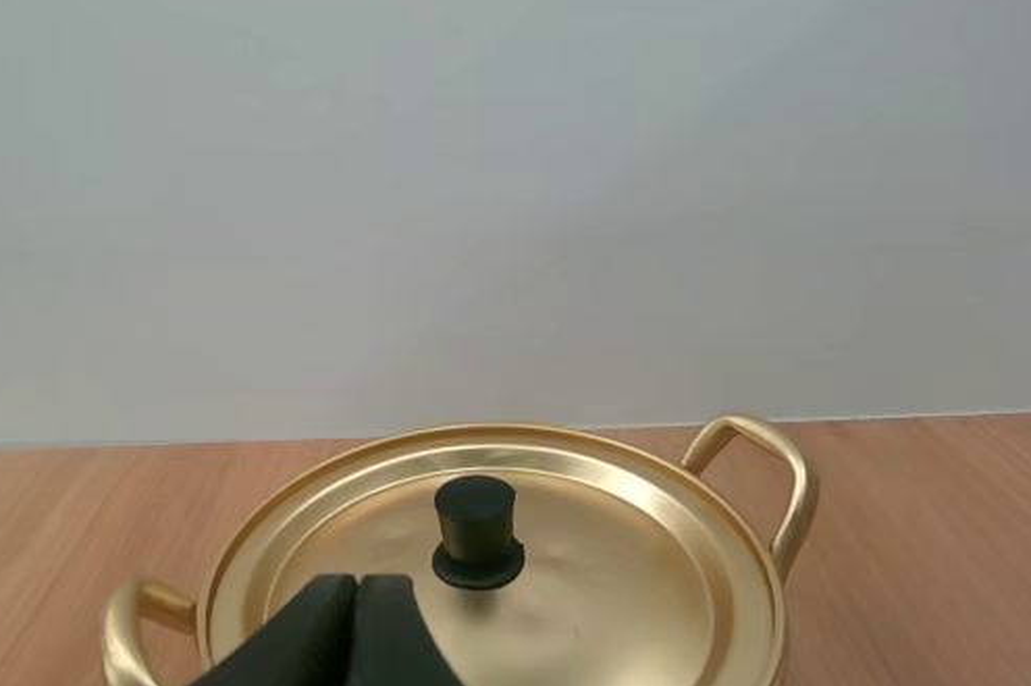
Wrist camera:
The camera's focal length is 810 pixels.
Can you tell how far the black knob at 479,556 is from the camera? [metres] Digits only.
0.229
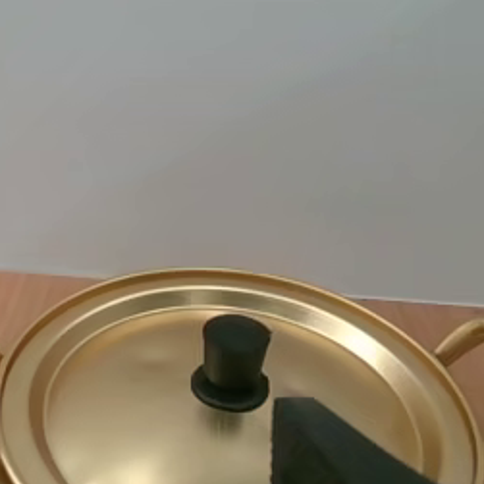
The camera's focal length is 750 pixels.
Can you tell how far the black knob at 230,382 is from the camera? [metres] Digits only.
0.247
